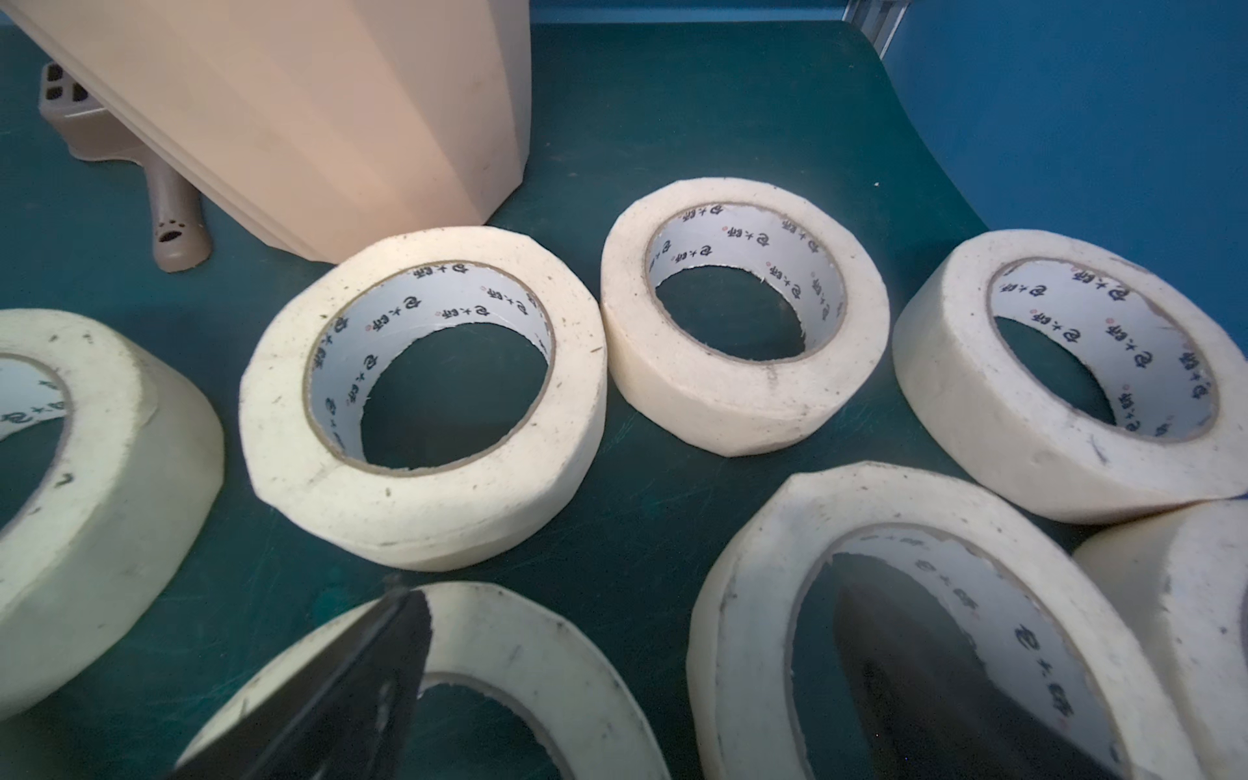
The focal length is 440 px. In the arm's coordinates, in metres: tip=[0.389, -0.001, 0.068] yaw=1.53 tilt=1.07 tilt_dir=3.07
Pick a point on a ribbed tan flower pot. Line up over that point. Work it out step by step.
Ribbed tan flower pot: pixel (323, 122)
Where the gripper would land: (609, 655)
Gap right in the picture ~ -0.107 m
Gap up in the picture ~ 0.140 m
Picture right, in the arm's axes = (cos(yaw), sin(yaw)) = (cos(1.53), sin(1.53)) = (0.041, 0.999)
Picture up, in the arm's axes = (-sin(yaw), cos(yaw)) = (-0.999, 0.041)
Move = gap right * picture right + gap up * picture up = -0.107 * (0.041, 0.999) + 0.140 * (-0.999, 0.041) = (-0.144, -0.101) m
Goal = tip + move = (0.389, -0.001) + (-0.144, -0.101) = (0.245, -0.102) m
Length of the move = sqrt((-0.144)**2 + (-0.101)**2) = 0.176 m
Lined up to begin with (within 0.02 m)? 0.176 >= 0.02, so no
